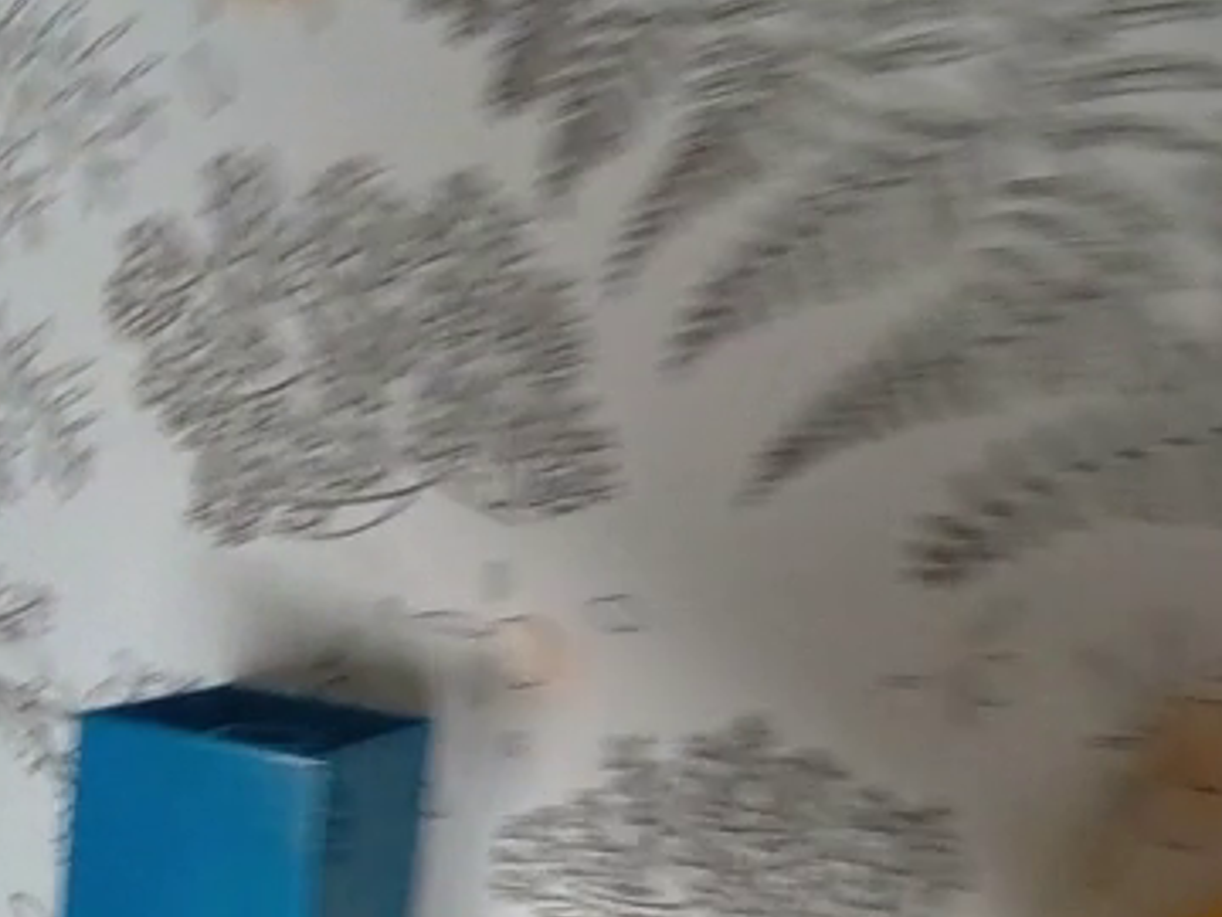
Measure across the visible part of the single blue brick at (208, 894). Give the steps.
True size ≈ 4.2 cm
Endpoints: (64, 880), (412, 915)
Size in pixels = √((412 - 64)² + (915 - 880)²) = 350 px
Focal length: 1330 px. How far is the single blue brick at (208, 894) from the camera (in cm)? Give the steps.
Depth = focal length × true size / size in pixels = 1330 × 4.2 / 350 = 16.0 cm
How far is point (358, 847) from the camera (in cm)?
15.3
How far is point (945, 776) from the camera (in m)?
0.155
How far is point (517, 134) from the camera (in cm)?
16.7
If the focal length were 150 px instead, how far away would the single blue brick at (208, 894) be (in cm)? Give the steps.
Depth = focal length × true size / size in pixels = 150 × 4.2 / 350 = 1.8 cm
